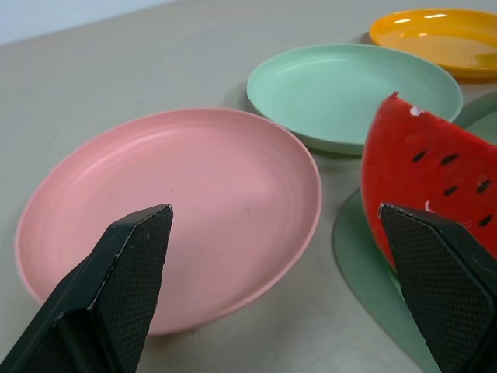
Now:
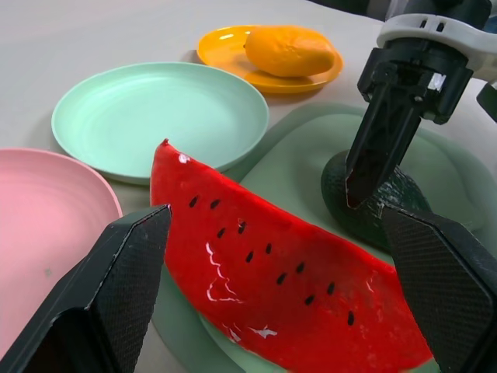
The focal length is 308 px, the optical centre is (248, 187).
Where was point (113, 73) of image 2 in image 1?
[294, 51]
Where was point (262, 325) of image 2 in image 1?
hidden
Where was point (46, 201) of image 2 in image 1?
[242, 153]
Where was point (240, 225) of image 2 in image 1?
[480, 184]
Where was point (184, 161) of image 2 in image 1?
[416, 113]
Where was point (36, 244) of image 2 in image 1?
[235, 186]
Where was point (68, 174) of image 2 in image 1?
[263, 132]
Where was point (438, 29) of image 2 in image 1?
out of view
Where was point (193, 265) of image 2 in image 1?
hidden
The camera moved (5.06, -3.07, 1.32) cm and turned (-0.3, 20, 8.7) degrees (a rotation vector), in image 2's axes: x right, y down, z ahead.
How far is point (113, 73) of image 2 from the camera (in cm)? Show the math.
Match in image 1: (294, 51)
Lens distortion: small
Without the rotation = (294, 51) rotated by (0.3, -20, -8.7) degrees = (164, 49)
Disparity in x = 164 - 113 = 51 px
Pixels from centre = 164 - 248 = -84 px
Depth = (focal length · move right - pixels from centre · move ahead) / disparity = (308 · 5.06 - (-84) · 1.32) / 51 = (1558.48 - (-110.88)) / 51 = 1669.36 / 51 = 32.7 cm
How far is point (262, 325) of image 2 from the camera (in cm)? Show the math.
Match in image 1: hidden, so can't triangulate
Estimated depth ≈ 14.5 cm
